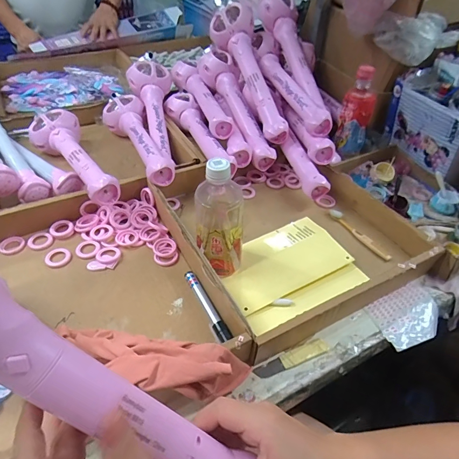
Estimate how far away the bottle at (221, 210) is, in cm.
49.1
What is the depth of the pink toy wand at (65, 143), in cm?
64.9
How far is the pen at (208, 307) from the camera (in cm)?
48.1
